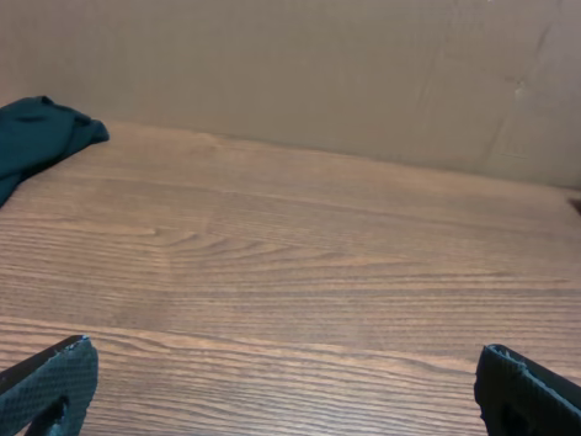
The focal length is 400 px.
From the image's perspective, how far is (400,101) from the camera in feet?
1.94

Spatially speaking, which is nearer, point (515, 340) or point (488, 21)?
point (515, 340)

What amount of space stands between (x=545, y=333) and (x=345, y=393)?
21.4 cm

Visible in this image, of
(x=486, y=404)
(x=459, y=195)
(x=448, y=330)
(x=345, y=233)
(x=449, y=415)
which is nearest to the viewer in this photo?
(x=486, y=404)

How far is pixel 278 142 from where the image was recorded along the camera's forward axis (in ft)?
2.03

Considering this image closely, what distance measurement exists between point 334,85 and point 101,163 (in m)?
0.33

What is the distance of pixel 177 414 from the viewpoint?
0.24 metres

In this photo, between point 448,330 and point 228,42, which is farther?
point 228,42

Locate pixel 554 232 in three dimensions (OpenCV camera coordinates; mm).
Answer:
(353, 19, 532)

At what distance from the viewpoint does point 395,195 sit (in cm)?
53.9

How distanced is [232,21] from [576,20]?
468 millimetres

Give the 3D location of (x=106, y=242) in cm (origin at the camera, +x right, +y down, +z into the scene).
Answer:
(-16.5, 2.1, 35.6)

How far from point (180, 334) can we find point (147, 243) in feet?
0.37

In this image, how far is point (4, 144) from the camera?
1.379 feet

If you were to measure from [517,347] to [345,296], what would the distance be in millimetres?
151

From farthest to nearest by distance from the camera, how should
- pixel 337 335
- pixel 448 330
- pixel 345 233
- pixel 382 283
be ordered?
pixel 345 233
pixel 382 283
pixel 448 330
pixel 337 335

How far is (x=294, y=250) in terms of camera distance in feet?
1.30

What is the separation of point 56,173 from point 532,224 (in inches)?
23.46

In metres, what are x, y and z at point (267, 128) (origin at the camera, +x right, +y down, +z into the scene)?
(-0.035, -0.135, 0.604)

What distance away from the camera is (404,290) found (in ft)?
1.24

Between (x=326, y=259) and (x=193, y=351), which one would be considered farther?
(x=326, y=259)

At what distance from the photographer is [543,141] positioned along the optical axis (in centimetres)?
64.1

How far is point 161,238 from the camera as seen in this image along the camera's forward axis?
0.38 metres
